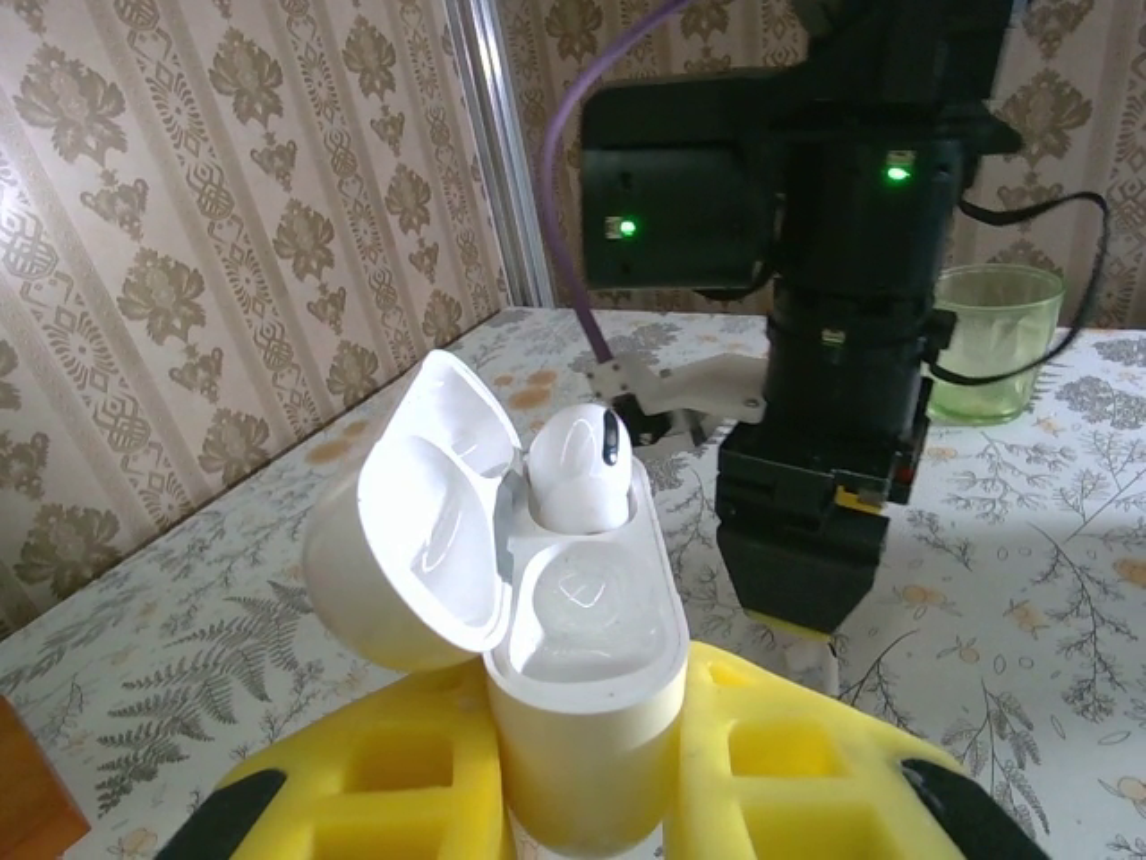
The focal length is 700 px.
Excluding the object nearer the right edge of the view, which one remains, the green cup or the white earbud at column 582, row 448?

the white earbud

Want the green cup farther from the image centre? Push it from which side, right or left?

left

